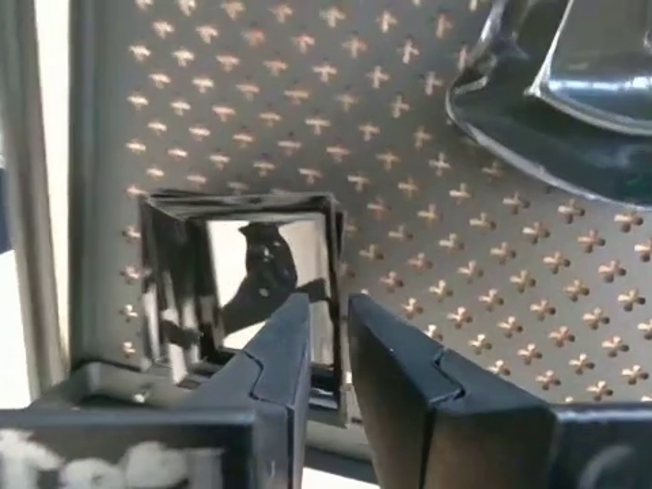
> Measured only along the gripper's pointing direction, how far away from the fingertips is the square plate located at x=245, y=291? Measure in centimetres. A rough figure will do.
Estimated 4 cm.
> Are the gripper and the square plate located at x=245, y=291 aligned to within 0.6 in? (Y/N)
N.
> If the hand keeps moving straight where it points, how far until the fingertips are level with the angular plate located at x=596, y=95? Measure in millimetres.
Approximately 25 mm.
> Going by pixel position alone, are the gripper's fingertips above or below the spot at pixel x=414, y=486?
The gripper's fingertips appear above the spot at pixel x=414, y=486 in the image.
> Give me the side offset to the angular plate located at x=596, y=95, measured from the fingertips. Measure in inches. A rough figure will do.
For the angular plate located at x=596, y=95: 3 in to the right.
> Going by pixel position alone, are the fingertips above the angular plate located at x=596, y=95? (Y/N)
N.
